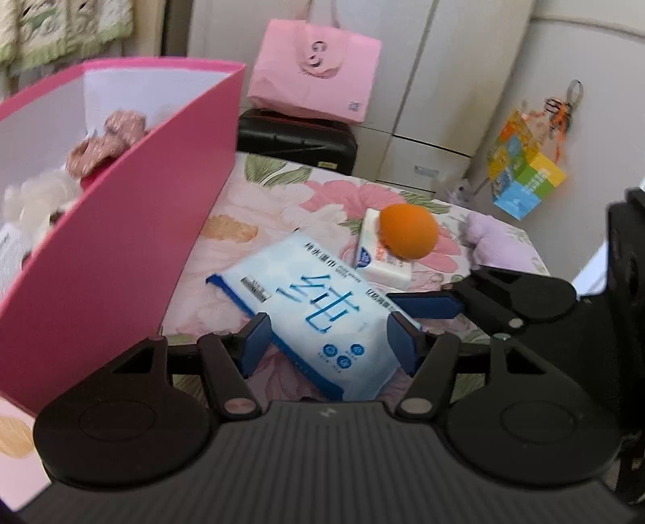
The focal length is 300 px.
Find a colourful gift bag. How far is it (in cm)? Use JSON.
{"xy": [310, 71], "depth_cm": 68.4}
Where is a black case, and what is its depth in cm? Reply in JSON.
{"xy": [325, 144], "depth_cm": 73.8}
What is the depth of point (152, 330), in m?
0.146
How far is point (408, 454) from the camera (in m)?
0.045
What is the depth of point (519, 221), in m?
0.719
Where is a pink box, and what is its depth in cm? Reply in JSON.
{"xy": [95, 288], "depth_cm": 8.3}
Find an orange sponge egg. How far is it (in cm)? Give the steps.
Position in the image: (408, 230)
Edge pixels: (379, 231), (438, 231)
Apparent span = 438 - 379 = 59 px
True span: about 4.5 cm
Distance = focal length * true span / apparent span = 300 * 4.5 / 59 = 22.9 cm
